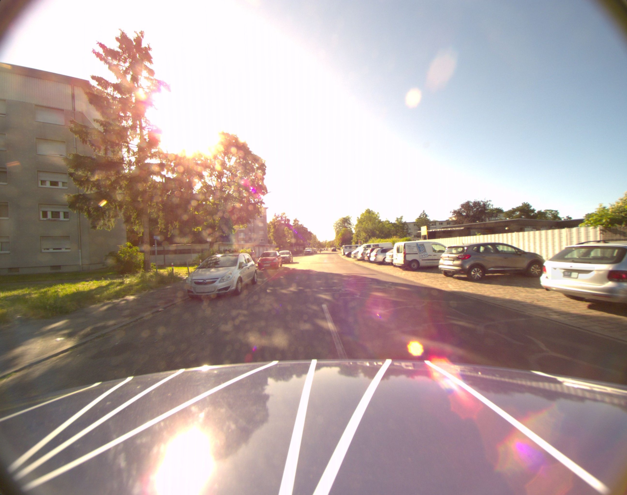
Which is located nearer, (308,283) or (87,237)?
(308,283)

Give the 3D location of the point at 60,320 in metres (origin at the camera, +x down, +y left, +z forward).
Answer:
(1.79, 6.49, 5.63)

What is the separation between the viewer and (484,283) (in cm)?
909

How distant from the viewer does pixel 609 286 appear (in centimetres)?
440

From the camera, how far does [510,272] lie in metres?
9.03

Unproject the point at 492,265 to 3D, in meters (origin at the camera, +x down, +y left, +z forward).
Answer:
(0.62, -7.20, 8.92)

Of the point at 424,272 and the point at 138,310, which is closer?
the point at 138,310

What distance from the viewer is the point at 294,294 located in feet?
26.8

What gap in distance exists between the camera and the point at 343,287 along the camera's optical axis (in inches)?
357

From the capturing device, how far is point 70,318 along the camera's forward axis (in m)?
5.80

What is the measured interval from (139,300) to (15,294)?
6.77m

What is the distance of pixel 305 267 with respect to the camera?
18.7m

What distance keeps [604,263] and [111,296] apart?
13.6 meters

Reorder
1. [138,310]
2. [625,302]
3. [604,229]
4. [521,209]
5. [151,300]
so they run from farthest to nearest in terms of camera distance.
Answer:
1. [521,209]
2. [604,229]
3. [151,300]
4. [138,310]
5. [625,302]

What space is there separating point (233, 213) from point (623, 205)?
77.5 ft

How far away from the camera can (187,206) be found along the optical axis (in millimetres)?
14964

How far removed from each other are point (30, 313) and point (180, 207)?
11034 mm

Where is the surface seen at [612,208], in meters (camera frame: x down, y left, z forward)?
(-1.80, -13.01, 9.63)

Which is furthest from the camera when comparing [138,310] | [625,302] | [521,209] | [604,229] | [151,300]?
[521,209]

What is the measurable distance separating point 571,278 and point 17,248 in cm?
3156

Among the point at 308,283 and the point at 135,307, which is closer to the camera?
the point at 135,307

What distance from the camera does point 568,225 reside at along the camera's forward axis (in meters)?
24.4

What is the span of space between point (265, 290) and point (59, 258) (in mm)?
21307
